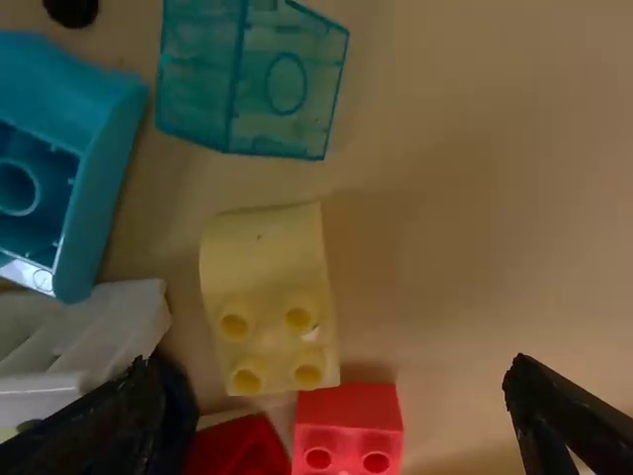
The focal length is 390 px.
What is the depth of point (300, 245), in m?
0.105
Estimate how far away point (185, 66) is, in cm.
8.6
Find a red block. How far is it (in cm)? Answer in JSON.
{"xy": [348, 425], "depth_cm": 11.3}
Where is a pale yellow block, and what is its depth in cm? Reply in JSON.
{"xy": [264, 281], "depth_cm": 10.5}
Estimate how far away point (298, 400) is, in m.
0.121
